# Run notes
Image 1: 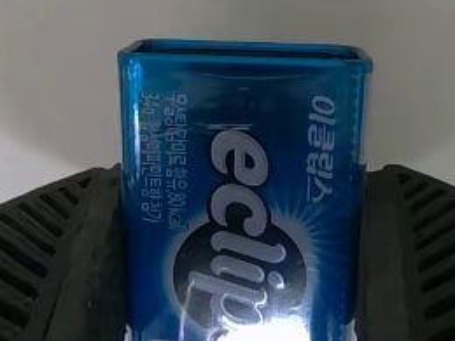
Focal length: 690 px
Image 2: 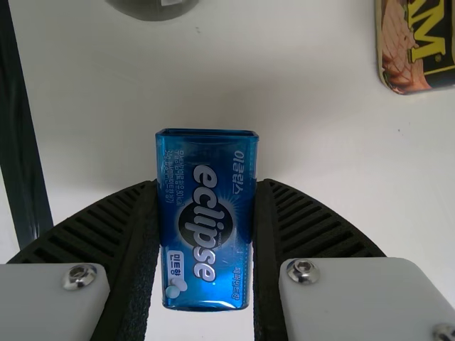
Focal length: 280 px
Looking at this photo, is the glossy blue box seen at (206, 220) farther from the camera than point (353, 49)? no
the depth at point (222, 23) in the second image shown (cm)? 13.9 cm
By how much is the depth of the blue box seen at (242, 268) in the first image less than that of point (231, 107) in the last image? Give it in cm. 3.8 cm
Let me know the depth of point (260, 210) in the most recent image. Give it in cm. 9.7 cm
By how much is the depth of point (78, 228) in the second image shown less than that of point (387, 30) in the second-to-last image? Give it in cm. 5.5 cm
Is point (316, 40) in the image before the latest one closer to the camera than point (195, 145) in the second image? no
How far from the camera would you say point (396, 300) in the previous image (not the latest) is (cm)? 8.4 cm
